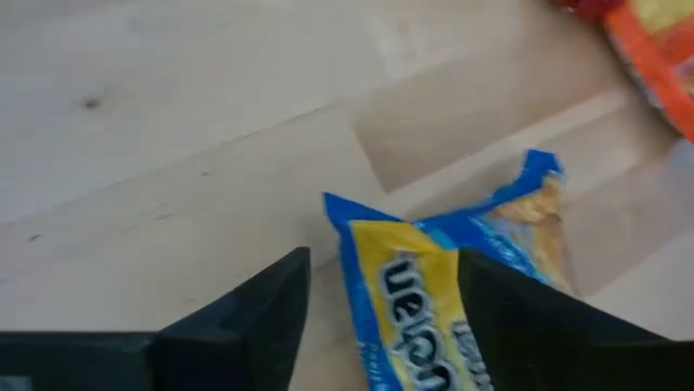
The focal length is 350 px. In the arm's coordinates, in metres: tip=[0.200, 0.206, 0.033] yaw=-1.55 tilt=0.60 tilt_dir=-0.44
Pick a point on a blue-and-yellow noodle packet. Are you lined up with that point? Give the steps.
Blue-and-yellow noodle packet: pixel (398, 254)
Spot straight below the gripper: (369, 260)
Error right in the picture ≈ 0.009 m
Error up in the picture ≈ 0.003 m
Picture right, in the arm's axes = (cos(yaw), sin(yaw)) = (cos(-1.55), sin(-1.55)) = (0.021, -1.000)
Picture up, in the arm's axes = (-sin(yaw), cos(yaw)) = (1.000, 0.021)
Move = error right × picture right + error up × picture up = 0.009 × (0.021, -1.000) + 0.003 × (1.000, 0.021) = (0.003, -0.009) m
Goal = tip + move = (0.200, 0.206) + (0.003, -0.009) = (0.203, 0.197) m
Distance to move = √(0.003² + (-0.009)²) = 0.009 m
Lined up (within 0.02 m)? 0.009 < 0.02, so yes
